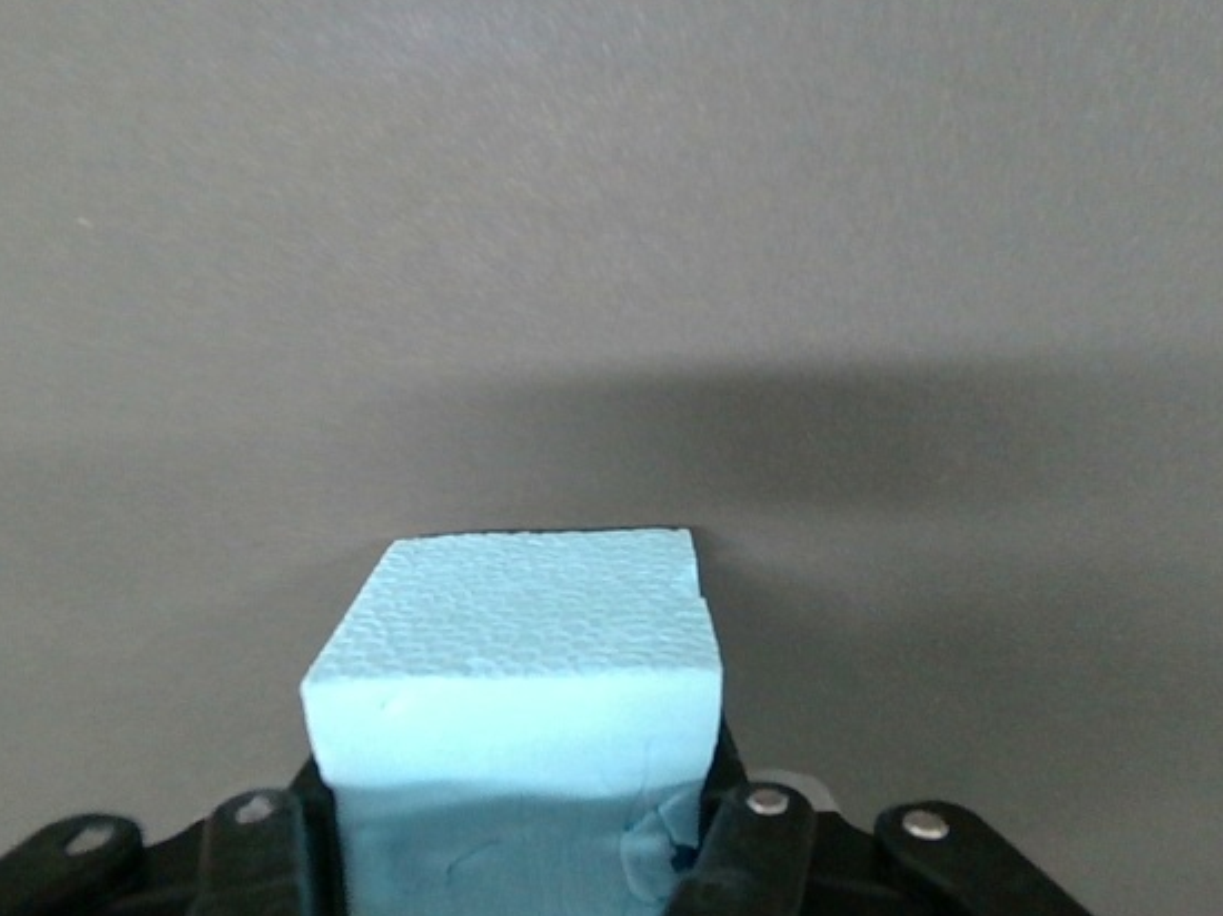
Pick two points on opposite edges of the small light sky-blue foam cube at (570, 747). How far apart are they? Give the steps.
Physical size ~ 5.7 cm
Edge pixels: (312, 747), (712, 747)
Size in the image = 712 - 312 = 400 px
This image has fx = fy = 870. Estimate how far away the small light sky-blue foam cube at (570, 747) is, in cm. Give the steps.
Depth = focal length * physical size / size in the image = 870 * 5.7 / 400 = 12.4 cm
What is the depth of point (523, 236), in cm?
16.6
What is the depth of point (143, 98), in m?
0.165
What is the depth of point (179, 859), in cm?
11.3
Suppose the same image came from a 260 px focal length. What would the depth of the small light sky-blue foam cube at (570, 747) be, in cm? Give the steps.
Depth = focal length * physical size / size in the image = 260 * 5.7 / 400 = 3.7 cm
